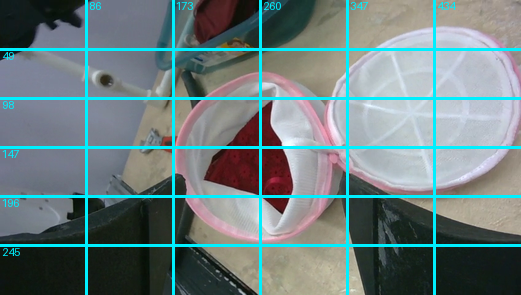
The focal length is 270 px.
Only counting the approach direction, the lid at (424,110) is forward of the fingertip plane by 4.1 in.
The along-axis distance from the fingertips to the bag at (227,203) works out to 2.1 in.
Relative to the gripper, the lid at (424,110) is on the right.
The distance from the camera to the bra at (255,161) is 12.3 in.
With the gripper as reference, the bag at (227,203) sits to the left.
